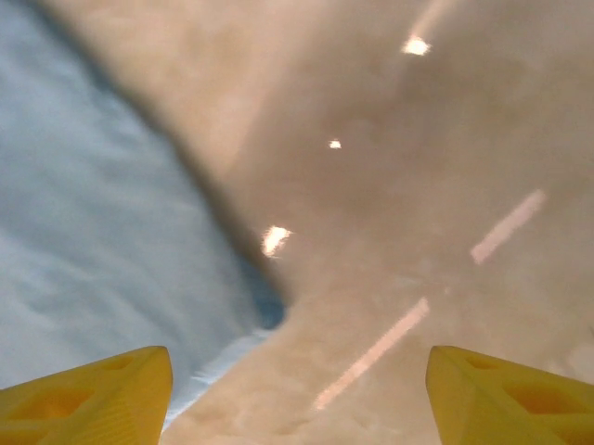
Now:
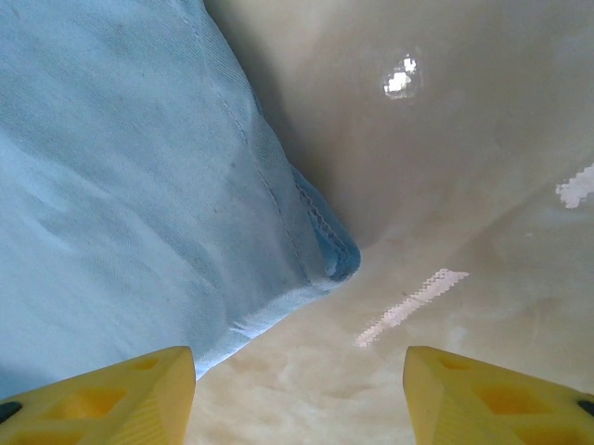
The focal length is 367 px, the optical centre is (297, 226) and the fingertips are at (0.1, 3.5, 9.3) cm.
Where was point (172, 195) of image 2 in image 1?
[145, 275]
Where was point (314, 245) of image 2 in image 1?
[254, 306]
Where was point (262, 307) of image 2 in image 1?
[217, 355]
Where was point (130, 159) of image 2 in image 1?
[112, 250]
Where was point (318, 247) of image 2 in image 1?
[257, 306]
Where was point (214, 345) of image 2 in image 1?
[179, 394]
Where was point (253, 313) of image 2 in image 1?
[210, 362]
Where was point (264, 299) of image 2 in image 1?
[218, 349]
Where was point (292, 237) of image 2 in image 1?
[238, 301]
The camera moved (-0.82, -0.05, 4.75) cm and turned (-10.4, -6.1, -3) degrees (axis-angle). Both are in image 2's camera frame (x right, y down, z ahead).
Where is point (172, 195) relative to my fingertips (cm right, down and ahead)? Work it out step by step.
Same point in image 1: (145, 275)
Lens distortion: small
With the camera's turn undone = (145, 275) rotated by (10.4, 6.1, 3) degrees = (189, 201)
Shift in x = 189 − 172 = 17 px
Pixels from centre = 189 − 297 = -108 px
Depth = (focal length × move right − pixels from centre × move ahead) / shift = (367 × (-0.82) − (-108) × 4.75) / 17 = (-300.94 − (-513)) / 17 = 212.06 / 17 = 12.5 cm
Right of the camera = (x − centre x) × depth / focal length = (172 − 297) × 12.5 / 367 = -4.3 cm
Down from the camera = (y − centre y) × depth / focal length = (195 − 226) × 12.5 / 367 = -1.1 cm
From the fingertips = (right, down, depth) − fingertips = (-4.3, -1.1, 12.5) − (0.1, 3.5, 9.3) = (-4.4, -4.6, 3.2) cm
Is that point where the fingertips would close? no
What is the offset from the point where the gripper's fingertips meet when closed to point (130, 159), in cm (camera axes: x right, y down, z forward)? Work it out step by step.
Same point in image 1: (112, 250)
Lens distortion: small
With the camera's turn undone = (112, 250) rotated by (10.4, 6.1, 3) degrees = (158, 175)
Shift in x = 158 − 130 = 28 px
Pixels from centre = 158 − 297 = -139 px
Depth = (focal length × move right − pixels from centre × move ahead) / shift = (367 × (-0.82) − (-139) × 4.75) / 28 = (-300.94 − (-660.25)) / 28 = 359.31 / 28 = 12.8 cm
Right of the camera = (x − centre x) × depth / focal length = (130 − 297) × 12.8 / 367 = -5.8 cm
Down from the camera = (y − centre y) × depth / focal length = (159 − 226) × 12.8 / 367 = -2.3 cm
From the fingertips = (right, down, depth) − fingertips = (-5.8, -2.3, 12.8) − (0.1, 3.5, 9.3) = (-5.9, -5.8, 3.5) cm
Is that point where the fingertips would close? no
